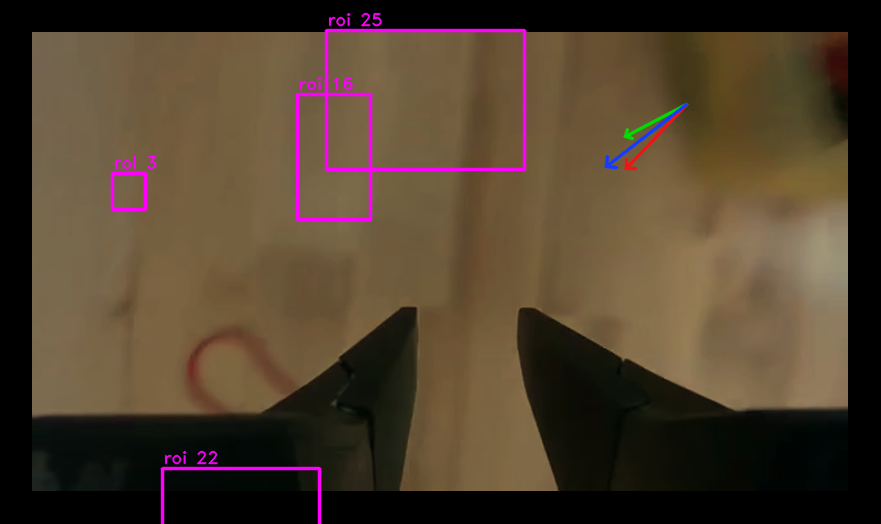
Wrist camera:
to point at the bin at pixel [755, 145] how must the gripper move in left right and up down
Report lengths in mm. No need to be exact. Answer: 109 mm right, then 42 mm up
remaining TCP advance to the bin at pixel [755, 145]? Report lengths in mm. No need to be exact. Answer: 64 mm
